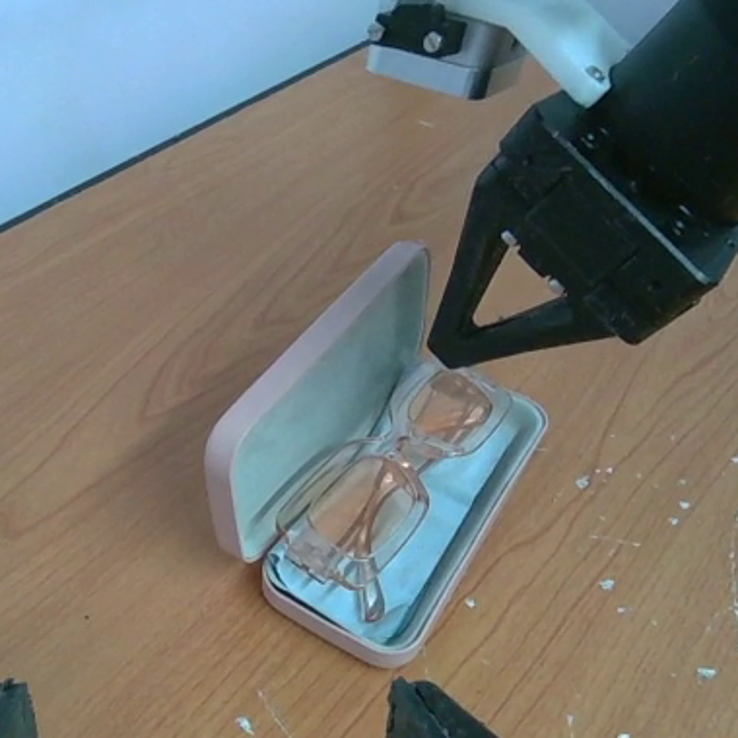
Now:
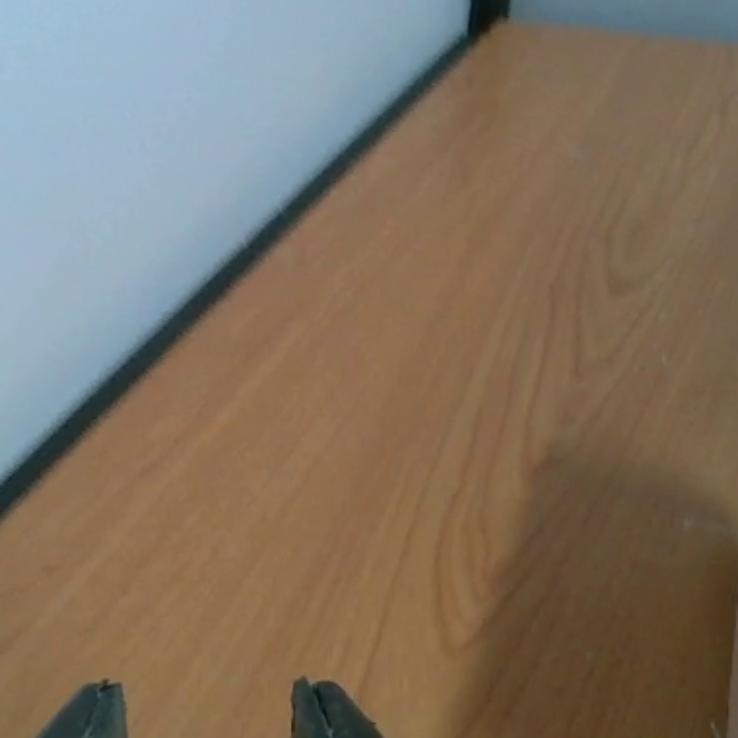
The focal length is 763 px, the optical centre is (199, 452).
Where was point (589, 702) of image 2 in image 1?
hidden
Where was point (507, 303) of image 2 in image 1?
[307, 217]
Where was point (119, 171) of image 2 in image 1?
[7, 58]
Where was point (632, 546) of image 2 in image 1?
hidden
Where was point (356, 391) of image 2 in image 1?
[160, 258]
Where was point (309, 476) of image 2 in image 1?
[96, 305]
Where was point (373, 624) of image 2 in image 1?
[95, 397]
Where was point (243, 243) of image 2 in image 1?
[134, 153]
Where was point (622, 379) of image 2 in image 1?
hidden
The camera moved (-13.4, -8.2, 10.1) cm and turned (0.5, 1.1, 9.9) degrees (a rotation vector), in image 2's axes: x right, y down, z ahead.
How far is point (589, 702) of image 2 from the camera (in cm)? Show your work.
Same point in image 1: hidden, so can't triangulate
Estimated depth ≈ 26.8 cm
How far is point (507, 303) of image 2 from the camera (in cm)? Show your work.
Same point in image 1: (307, 217)
Lens distortion: small
With the camera's turn undone = (307, 217) rotated by (-0.5, -1.1, -9.9) degrees = (251, 211)
Parallax in x = 251 - 507 = -256 px
Pixels from centre = 251 - 199 = 52 px
Depth = (focal length · move right - pixels from centre · move ahead) / parallax = (763 · (-13.4) - 52 · 10.1) / (-256) = (-10224.2 - 525.2) / (-256) = -10749.4 / (-256) = 42.0 cm
